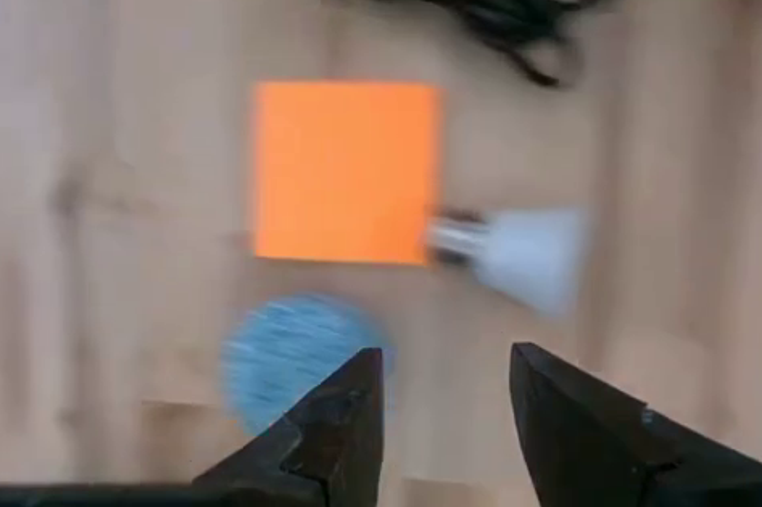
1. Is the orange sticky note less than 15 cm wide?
Yes.
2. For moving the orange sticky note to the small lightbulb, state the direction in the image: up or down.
down
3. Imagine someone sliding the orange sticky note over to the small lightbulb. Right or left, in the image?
right
